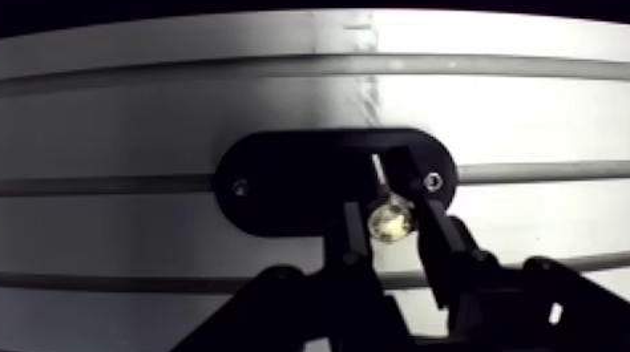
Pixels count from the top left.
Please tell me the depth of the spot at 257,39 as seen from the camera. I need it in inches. 8.3in
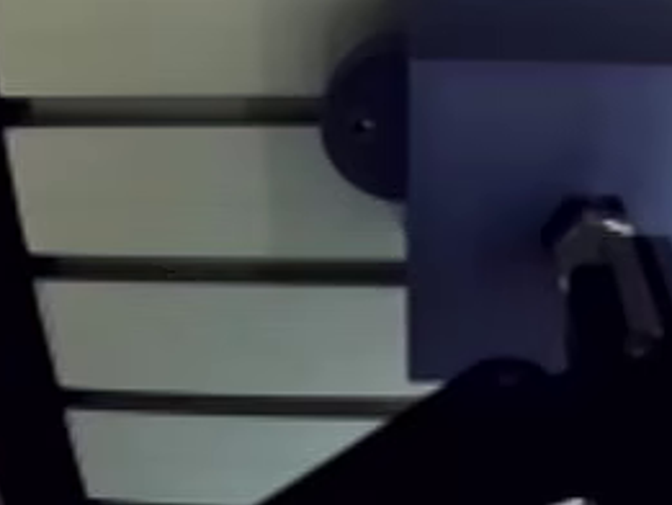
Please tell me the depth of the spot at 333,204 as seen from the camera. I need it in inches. 10.9in
